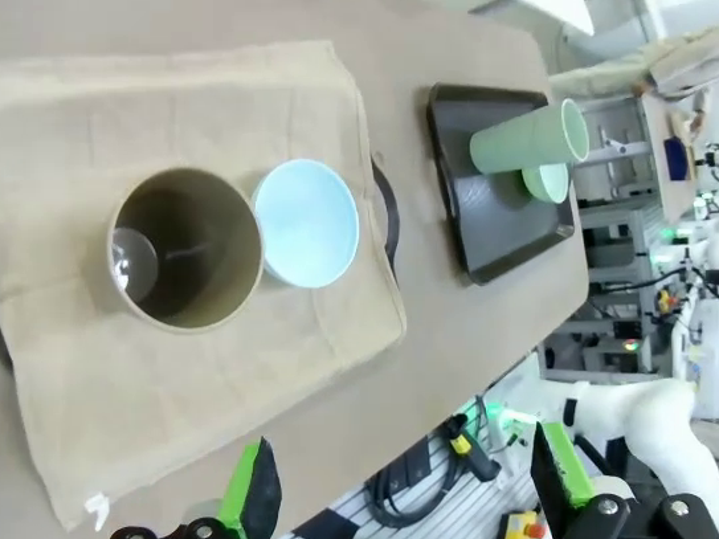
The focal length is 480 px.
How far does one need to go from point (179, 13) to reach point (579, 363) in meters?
3.295

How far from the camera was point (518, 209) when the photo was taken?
30.60 inches

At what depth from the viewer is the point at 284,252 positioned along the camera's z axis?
39.9 cm

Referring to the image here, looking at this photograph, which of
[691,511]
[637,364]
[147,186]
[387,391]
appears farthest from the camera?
[637,364]

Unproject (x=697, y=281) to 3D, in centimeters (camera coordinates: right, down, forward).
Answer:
(181.1, 6.2, 213.6)

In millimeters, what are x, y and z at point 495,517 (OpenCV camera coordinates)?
(303, 559, 954)

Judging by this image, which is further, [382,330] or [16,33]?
[382,330]

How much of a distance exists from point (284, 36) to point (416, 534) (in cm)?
81.9

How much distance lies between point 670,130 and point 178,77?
2.534 metres

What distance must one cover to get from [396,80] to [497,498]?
88.2cm

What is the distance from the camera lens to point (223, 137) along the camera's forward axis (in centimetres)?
42.2

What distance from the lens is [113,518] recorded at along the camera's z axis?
1.086 ft

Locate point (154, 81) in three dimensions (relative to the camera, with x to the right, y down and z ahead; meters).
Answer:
(-0.185, -0.167, 0.381)

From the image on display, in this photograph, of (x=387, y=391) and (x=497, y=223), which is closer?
(x=387, y=391)

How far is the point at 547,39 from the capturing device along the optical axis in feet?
11.252

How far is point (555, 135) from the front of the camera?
22.51 inches

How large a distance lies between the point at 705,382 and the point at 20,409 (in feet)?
8.347

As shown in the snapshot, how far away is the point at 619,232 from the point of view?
7.545 feet

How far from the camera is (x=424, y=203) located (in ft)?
2.030

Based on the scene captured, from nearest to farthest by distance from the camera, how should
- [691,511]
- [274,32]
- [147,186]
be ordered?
[691,511] < [147,186] < [274,32]

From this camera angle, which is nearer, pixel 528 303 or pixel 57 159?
pixel 57 159

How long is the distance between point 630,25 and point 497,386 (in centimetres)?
406.2

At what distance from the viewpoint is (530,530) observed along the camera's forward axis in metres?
0.929
